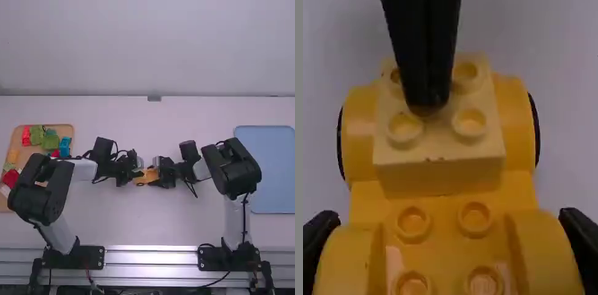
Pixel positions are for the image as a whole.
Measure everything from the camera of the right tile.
> Can you tell how far the pale-yellow square brick at (438, 153) is from the camera in mm?
87 mm, roughly.
> Tell me if the tool tip is pointed at the pale-yellow square brick at (438, 153) with no more than 10 mm of miss. Return a boolean.
False
